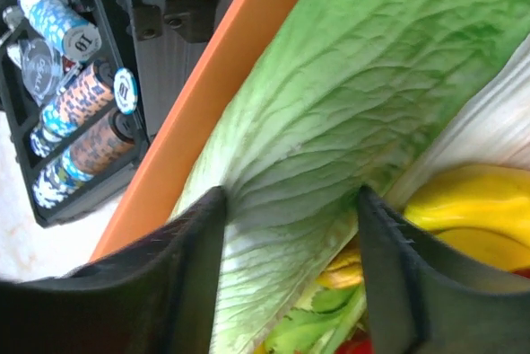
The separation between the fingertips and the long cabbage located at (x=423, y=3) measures 8.1 cm.
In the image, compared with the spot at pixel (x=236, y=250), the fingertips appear higher.
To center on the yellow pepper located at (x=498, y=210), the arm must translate right.
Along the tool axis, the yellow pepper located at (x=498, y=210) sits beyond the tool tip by 0.7 cm.
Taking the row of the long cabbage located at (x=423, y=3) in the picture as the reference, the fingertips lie below it.
